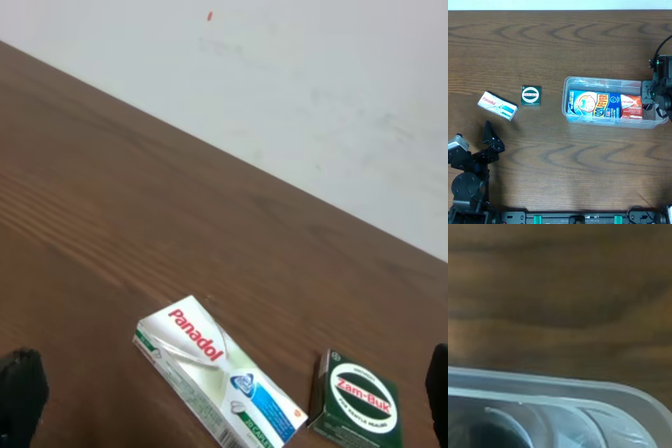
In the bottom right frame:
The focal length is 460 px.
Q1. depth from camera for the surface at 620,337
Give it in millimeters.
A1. I'd say 211 mm.

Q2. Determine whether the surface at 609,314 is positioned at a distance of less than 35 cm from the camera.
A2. yes

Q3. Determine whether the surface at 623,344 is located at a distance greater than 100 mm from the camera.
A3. yes

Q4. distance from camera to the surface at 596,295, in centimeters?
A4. Maybe 20.9 cm.

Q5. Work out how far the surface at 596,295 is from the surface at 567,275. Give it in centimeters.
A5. Just about 1.6 cm.

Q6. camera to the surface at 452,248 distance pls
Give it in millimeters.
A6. Roughly 195 mm from the viewpoint.

